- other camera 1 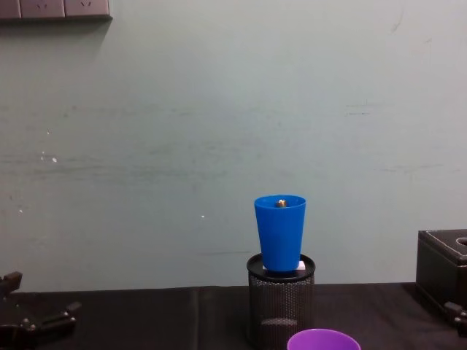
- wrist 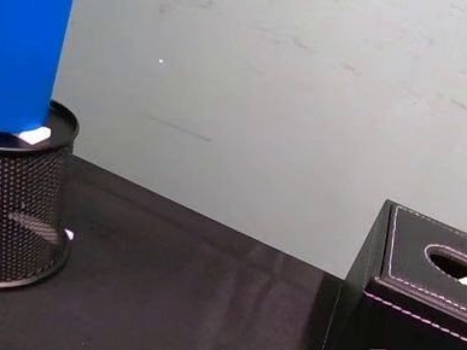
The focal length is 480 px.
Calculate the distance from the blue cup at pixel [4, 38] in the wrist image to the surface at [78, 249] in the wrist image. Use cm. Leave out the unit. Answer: 16.6
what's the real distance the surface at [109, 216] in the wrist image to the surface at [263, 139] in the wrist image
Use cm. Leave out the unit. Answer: 37.5
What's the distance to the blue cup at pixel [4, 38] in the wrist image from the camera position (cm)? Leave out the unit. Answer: 22.8
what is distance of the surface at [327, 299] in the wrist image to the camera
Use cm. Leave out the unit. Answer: 38.4
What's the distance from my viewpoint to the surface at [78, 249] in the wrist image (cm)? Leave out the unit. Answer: 34.4
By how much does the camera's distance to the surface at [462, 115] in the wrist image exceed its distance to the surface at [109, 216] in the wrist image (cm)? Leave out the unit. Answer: 23.6
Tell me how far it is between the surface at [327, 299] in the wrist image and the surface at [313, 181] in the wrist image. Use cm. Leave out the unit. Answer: 35.3
